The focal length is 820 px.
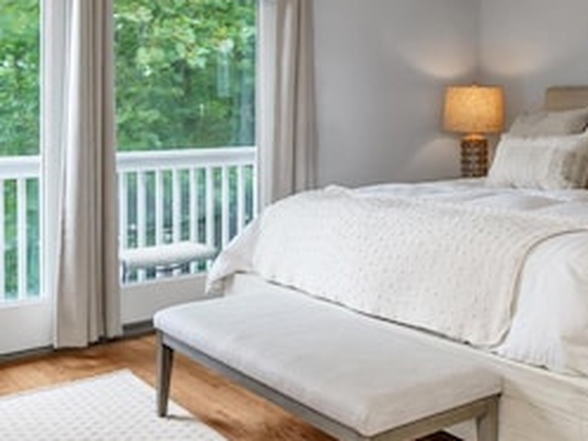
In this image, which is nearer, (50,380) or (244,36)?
(50,380)

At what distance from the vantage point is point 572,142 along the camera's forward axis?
3803 mm

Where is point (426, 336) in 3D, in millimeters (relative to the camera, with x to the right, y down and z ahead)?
(427, 371, 2624)

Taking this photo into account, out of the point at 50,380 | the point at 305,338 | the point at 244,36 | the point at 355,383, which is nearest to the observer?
the point at 355,383

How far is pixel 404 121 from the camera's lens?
5.11 meters

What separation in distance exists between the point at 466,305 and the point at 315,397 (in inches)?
22.4

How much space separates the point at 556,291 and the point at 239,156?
109 inches

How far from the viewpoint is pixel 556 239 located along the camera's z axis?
7.66 ft

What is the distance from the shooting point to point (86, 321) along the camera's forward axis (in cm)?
411

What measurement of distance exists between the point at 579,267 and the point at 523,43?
129 inches

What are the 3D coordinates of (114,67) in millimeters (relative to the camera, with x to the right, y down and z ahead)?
(-828, -741, 4124)

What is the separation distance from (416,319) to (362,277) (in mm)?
349

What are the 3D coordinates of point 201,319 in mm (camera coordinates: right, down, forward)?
(-284, 322, 2864)

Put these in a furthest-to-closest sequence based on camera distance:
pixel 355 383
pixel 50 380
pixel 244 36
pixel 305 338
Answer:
pixel 244 36 → pixel 50 380 → pixel 305 338 → pixel 355 383

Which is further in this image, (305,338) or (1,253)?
(1,253)

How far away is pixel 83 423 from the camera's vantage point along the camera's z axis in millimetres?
3193

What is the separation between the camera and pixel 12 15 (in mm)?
4044

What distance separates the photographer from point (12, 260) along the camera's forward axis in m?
4.27

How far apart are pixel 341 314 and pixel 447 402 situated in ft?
2.52

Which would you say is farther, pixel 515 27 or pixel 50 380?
pixel 515 27

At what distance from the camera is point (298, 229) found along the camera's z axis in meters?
3.43

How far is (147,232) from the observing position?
458 centimetres

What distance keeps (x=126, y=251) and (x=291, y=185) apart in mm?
898
